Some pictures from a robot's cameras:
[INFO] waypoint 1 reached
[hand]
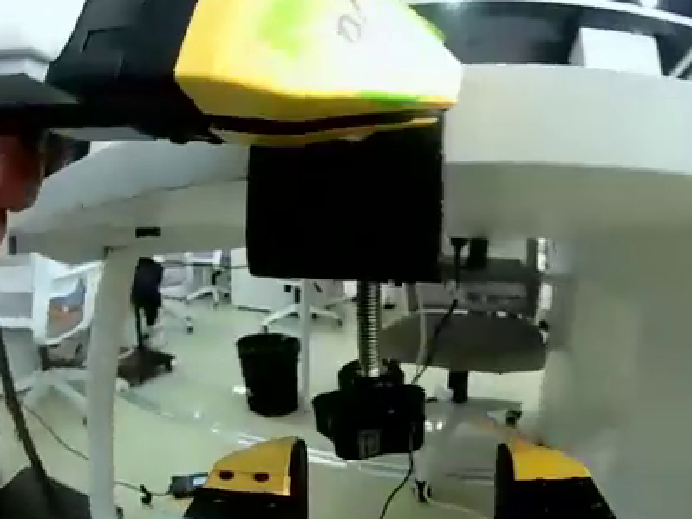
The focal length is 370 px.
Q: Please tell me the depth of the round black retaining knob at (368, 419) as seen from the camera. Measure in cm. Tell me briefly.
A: Around 9.4 cm.
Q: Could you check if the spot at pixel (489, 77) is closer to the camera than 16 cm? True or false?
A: true
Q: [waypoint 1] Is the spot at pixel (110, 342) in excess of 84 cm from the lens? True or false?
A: false
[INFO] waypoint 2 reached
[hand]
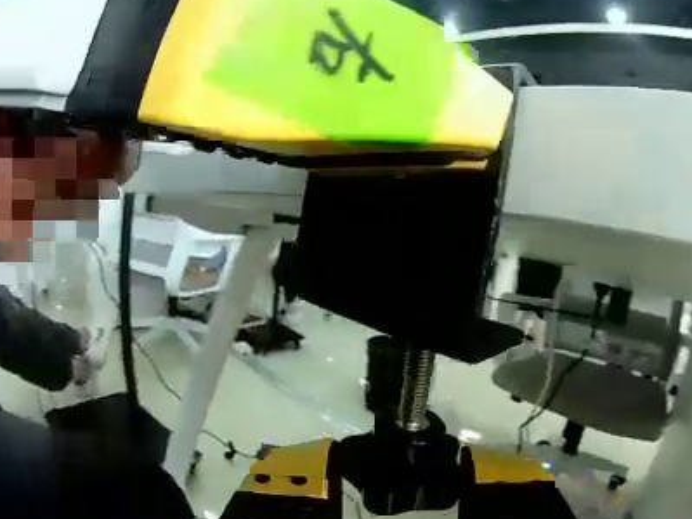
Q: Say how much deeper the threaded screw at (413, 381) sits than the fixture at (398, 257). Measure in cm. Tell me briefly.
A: I'd say 2.4 cm.
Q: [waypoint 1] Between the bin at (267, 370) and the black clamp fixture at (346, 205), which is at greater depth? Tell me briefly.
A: The bin is deeper.
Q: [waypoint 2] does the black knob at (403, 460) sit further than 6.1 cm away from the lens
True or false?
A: true
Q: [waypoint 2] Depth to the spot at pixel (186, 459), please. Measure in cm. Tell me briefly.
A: It's about 66.8 cm away.
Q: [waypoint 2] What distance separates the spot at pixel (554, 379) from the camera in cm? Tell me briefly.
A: Roughly 62.0 cm.
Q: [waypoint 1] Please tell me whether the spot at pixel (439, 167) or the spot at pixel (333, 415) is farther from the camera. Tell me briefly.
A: The spot at pixel (333, 415) is the farther one.
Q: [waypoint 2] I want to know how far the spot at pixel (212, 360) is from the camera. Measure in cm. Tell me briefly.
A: It's 65.7 cm away.
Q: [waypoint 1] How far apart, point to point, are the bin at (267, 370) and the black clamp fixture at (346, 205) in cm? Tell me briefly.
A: Approximately 137.7 cm.
